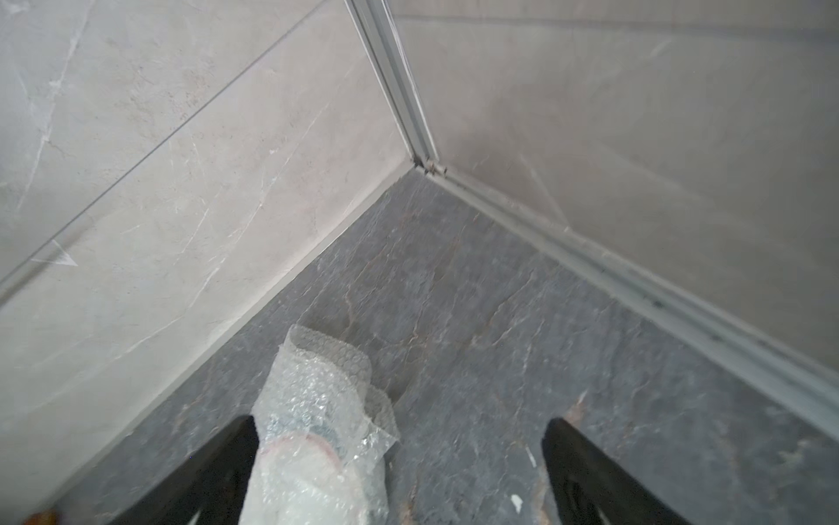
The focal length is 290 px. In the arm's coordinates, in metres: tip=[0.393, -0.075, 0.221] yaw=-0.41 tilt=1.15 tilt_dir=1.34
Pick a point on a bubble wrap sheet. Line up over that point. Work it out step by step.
Bubble wrap sheet: pixel (327, 431)
Where the gripper would land: (495, 477)
Error right in the image ≈ -0.148 m
Error up in the image ≈ 0.034 m
Image right, in the arm's axes = (cos(yaw), sin(yaw)) = (cos(-0.41), sin(-0.41)) = (0.917, -0.399)
Image up, in the arm's axes = (-sin(yaw), cos(yaw)) = (0.399, 0.917)
Move = error right · image right + error up · image up = -0.148 · (0.917, -0.399) + 0.034 · (0.399, 0.917) = (-0.122, 0.090) m
Goal = tip + move = (0.393, -0.075) + (-0.122, 0.090) = (0.271, 0.015) m
Length of the move = √((-0.122)² + 0.090²) = 0.152 m
Lined up already (within 0.02 m)? 0.152 ≥ 0.02, so no
